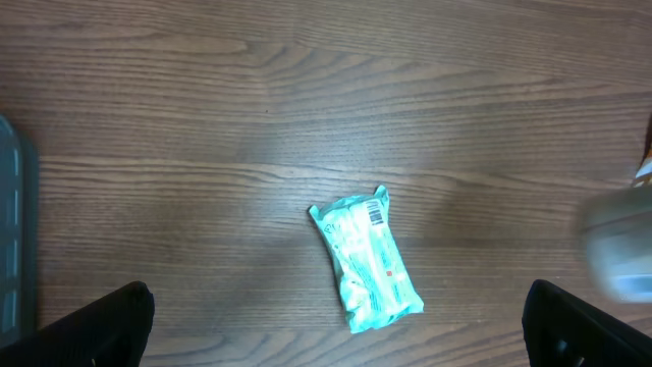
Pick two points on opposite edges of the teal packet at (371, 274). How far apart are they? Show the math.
Physical size: about 12.4 cm
Endpoints: (347, 198), (387, 324)
Size in pixels = sqrt((387 - 347)^2 + (324 - 198)^2) = 132 px
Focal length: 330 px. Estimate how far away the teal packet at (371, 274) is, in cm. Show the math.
Distance from the camera = focal length * physical size / size in pixels = 330 * 12.4 / 132 = 31.0 cm
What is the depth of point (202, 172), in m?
0.313
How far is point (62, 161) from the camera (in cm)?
29.1
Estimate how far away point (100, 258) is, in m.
0.292
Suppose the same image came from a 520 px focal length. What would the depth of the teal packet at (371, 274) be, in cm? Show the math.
Distance from the camera = focal length * physical size / size in pixels = 520 * 12.4 / 132 = 48.8 cm
